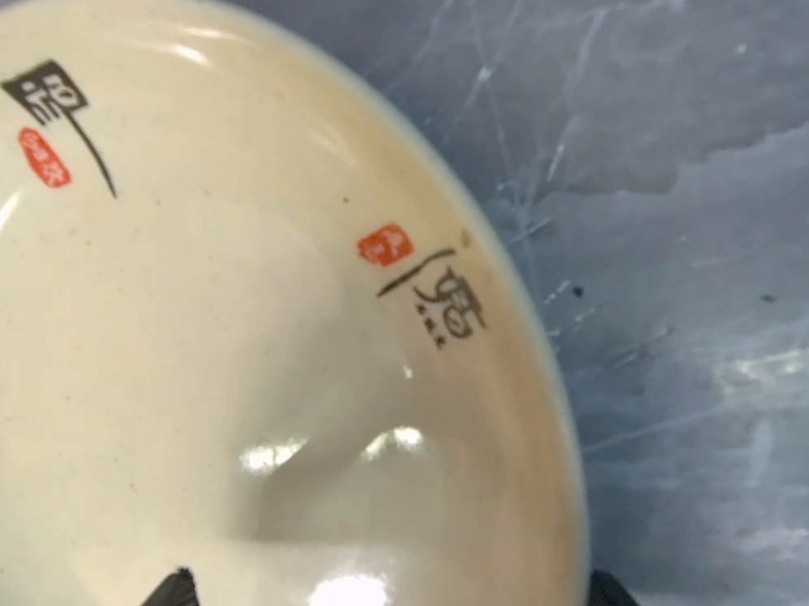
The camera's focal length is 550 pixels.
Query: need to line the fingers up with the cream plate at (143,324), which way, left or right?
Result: left
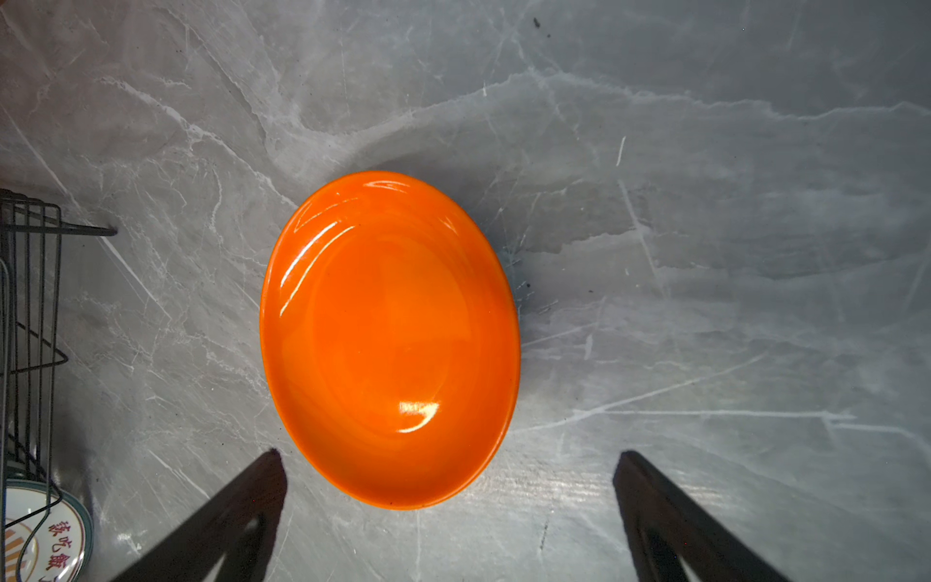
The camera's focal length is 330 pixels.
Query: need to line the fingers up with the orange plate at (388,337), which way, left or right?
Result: left
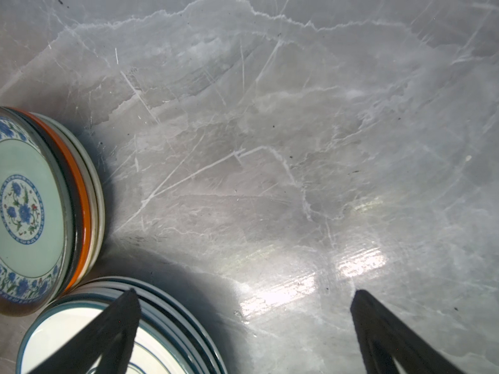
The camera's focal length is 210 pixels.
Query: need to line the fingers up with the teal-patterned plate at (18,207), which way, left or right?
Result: left
